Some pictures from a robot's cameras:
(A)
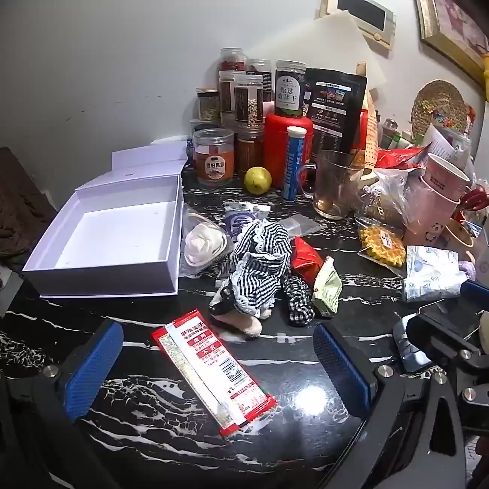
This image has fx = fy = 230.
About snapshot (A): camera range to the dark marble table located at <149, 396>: 19cm
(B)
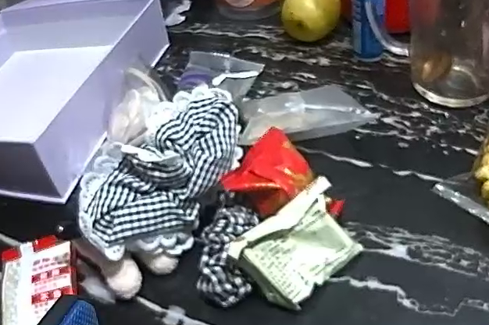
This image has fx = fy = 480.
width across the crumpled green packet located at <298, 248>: 6cm
